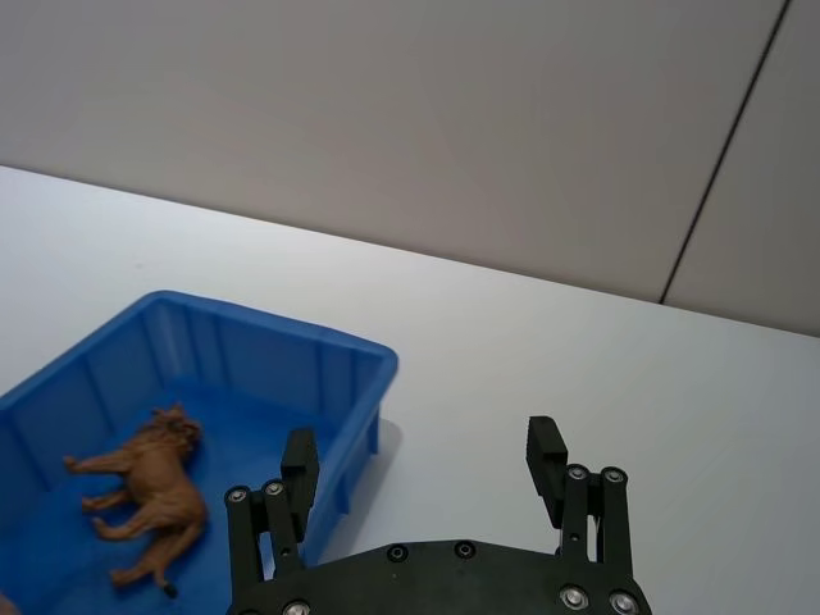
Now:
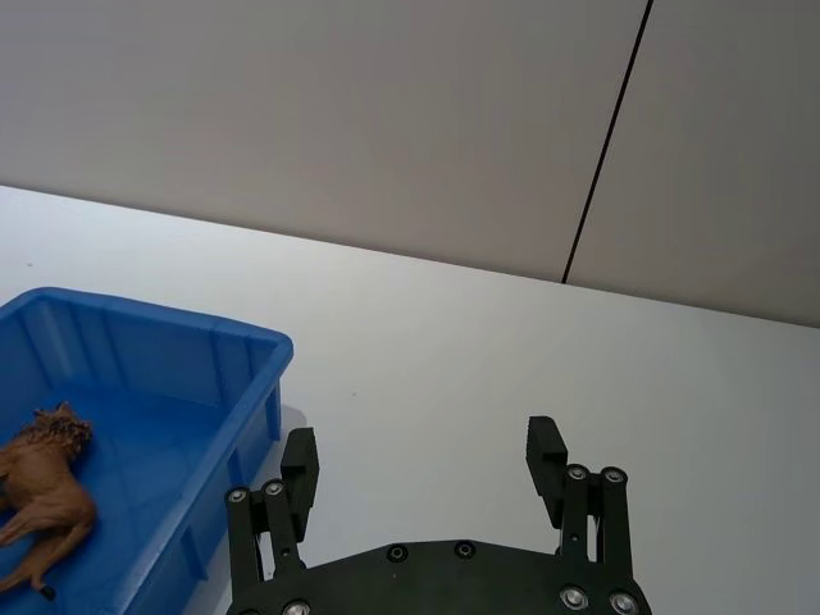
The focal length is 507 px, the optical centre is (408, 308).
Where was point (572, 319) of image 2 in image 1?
[675, 341]
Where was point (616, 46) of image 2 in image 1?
[744, 51]
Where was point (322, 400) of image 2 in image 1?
[417, 413]
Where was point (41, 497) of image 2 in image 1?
[161, 495]
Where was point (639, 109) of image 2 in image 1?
[766, 118]
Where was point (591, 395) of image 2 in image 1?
[700, 425]
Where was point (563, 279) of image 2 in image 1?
[661, 297]
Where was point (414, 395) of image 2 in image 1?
[510, 414]
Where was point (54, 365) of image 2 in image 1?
[166, 365]
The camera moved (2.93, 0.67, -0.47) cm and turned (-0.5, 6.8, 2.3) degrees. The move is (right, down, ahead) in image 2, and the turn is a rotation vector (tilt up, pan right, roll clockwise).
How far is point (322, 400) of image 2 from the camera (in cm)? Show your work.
Match in image 1: (417, 413)
Lens distortion: small
Corrected for the turn = (417, 413) rotated by (0.5, -6.8, -2.3) degrees = (361, 410)
Parallax in x = 361 - 322 = 39 px
Pixels from centre = 361 - 408 = -47 px
Depth = (focal length × move right - pixels from centre × move ahead) / parallax = (507 × 2.93 - (-47) × (-0.47)) / 39 = (1485.51 - 22.09) / 39 = 1463.42 / 39 = 37.5 cm
